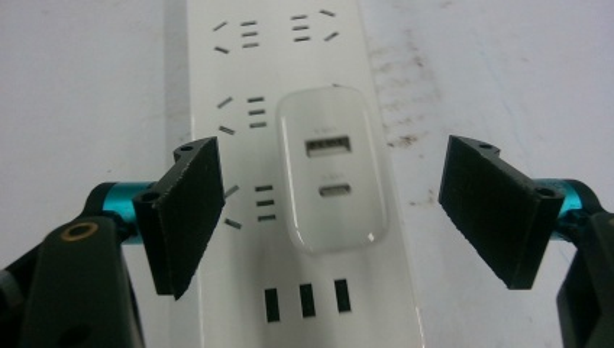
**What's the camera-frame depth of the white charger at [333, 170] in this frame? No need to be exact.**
14 cm.

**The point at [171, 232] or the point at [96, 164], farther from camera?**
The point at [96, 164].

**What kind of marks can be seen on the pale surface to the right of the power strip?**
Brownish smudges

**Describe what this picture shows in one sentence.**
A white charger with two ports sits on a white power strip on a pale surface, between the two black fingers of a gripper.

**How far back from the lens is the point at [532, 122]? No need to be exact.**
17 cm.

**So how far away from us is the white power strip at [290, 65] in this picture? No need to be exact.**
15 cm.

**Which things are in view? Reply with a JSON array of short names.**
["white power strip", "white charger", "black gripper fingers", "white surface"]

